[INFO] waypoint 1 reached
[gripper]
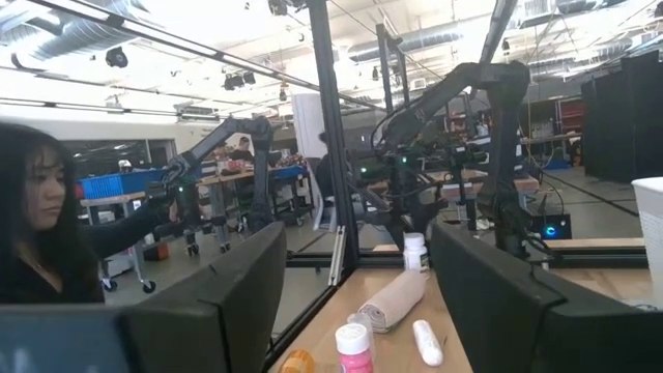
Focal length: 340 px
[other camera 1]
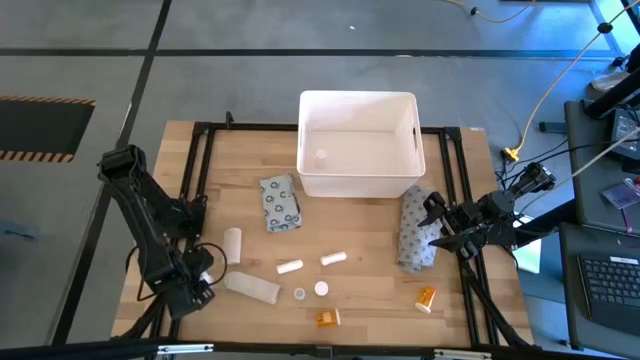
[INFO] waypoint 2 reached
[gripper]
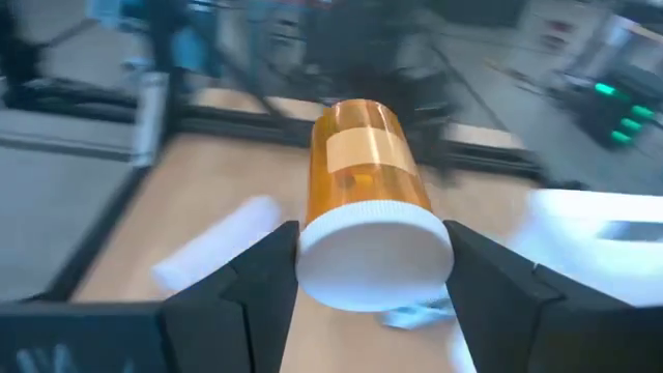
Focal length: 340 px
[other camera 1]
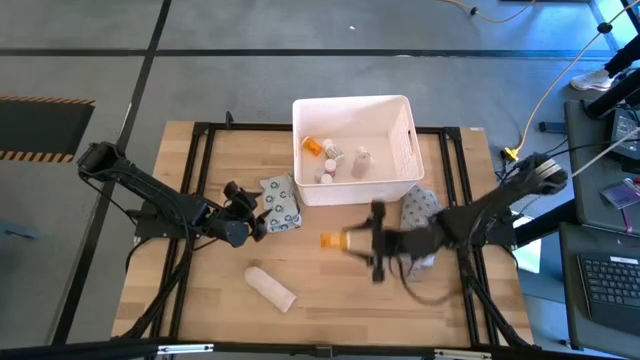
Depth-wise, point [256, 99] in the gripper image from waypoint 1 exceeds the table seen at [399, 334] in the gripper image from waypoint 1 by 4468 millimeters.
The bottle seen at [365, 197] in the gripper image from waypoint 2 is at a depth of 84 millimeters.
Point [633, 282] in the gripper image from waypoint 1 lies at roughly 554 millimeters from the camera.
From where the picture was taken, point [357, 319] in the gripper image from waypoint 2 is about 382 millimeters away.
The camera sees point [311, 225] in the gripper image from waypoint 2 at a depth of 87 millimeters.
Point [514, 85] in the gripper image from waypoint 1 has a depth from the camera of 657 millimeters.
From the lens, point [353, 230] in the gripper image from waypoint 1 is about 831 millimeters away.
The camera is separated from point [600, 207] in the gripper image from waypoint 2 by 266 millimeters.
